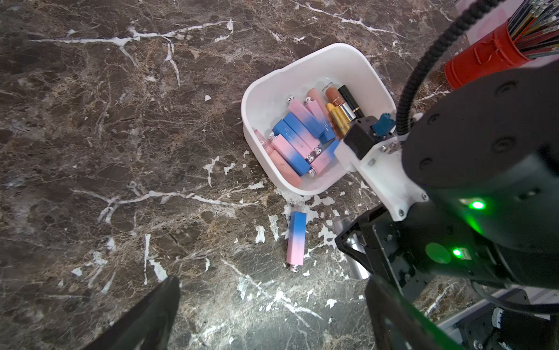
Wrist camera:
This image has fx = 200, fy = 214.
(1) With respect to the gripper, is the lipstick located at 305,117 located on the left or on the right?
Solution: right
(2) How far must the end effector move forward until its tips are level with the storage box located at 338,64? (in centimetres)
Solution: 33.8
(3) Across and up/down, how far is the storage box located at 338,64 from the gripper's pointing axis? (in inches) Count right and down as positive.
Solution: (+4.7, -3.7)
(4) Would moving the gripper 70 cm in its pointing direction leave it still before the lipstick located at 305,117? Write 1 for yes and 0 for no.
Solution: 0
